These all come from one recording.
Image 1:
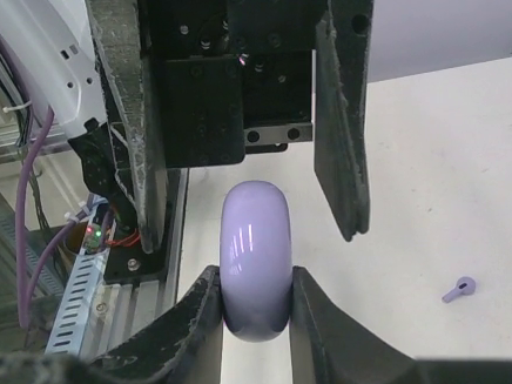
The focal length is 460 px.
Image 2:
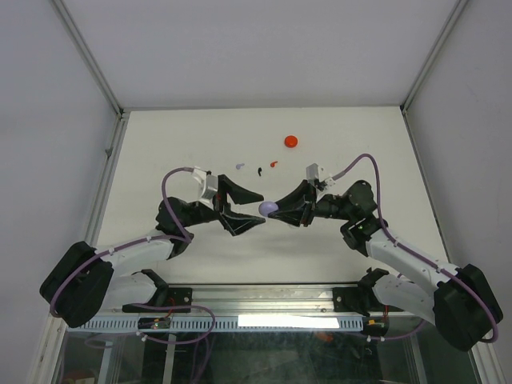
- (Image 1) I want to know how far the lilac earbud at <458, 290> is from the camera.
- approx. 39.0 cm
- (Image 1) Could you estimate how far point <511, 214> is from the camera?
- approx. 45.4 cm
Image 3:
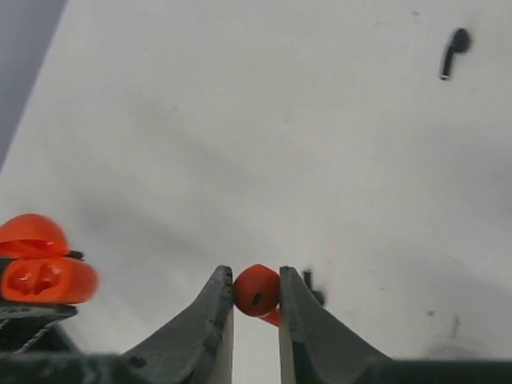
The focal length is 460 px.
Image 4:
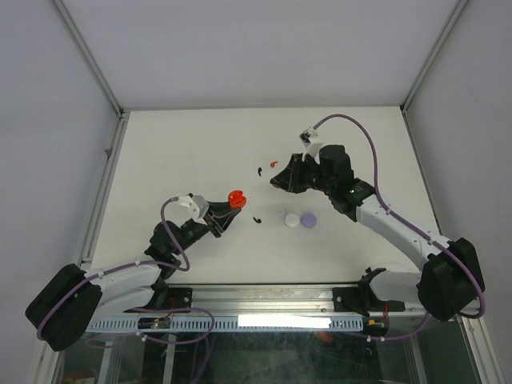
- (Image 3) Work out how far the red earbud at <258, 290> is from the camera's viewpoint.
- approx. 14.3 cm
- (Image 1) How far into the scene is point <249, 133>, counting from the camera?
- approx. 21.9 cm
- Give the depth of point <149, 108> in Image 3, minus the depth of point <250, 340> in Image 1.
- 35.6 cm
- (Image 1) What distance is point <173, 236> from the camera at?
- approx. 52.5 cm
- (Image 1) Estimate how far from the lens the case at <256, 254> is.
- approx. 12.0 cm
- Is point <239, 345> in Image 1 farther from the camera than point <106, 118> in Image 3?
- no
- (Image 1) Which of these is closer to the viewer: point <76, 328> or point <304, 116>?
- point <304, 116>
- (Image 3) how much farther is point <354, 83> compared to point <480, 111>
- approx. 5.7 cm
